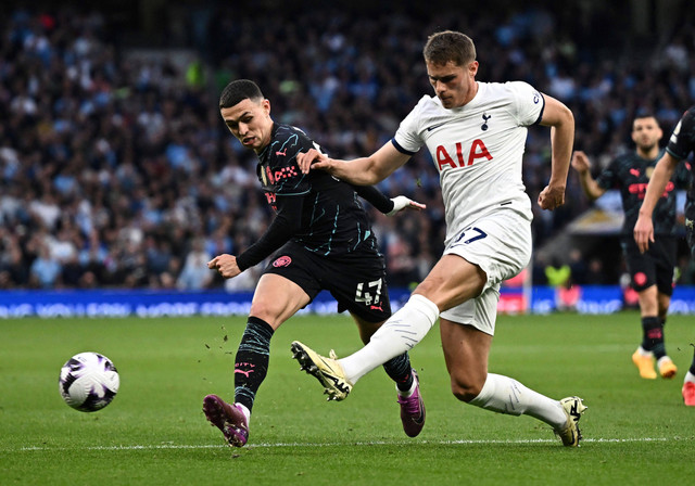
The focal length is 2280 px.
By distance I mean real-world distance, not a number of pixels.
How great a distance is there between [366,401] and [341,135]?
36913 millimetres

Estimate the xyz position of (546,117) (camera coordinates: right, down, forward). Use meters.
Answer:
(1.17, -0.73, 13.33)

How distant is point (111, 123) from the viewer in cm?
5506

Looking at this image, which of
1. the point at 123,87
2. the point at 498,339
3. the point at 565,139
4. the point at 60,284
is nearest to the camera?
the point at 565,139

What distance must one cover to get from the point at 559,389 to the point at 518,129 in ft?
26.8

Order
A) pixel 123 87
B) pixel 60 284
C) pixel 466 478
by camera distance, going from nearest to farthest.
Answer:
pixel 466 478 < pixel 60 284 < pixel 123 87

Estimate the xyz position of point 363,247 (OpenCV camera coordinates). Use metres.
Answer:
(0.10, 0.03, 14.86)

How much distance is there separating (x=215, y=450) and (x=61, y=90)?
141ft

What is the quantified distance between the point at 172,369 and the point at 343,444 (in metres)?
12.1

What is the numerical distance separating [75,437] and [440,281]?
3.77 m

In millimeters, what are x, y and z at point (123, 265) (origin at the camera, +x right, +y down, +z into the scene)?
(-4711, 468, 47844)

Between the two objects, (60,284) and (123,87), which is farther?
(123,87)

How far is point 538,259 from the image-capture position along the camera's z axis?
50.8 m

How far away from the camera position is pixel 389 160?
13.8m

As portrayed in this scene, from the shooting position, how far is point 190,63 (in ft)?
209

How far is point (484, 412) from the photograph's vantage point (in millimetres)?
18062

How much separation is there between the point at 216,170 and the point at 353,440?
40.9 meters

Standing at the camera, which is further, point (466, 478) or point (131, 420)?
point (131, 420)

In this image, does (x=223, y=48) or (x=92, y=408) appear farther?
(x=223, y=48)

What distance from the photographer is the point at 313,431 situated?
15.7m

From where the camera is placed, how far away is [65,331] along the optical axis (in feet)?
124

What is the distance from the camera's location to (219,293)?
4678cm

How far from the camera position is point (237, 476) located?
37.6ft
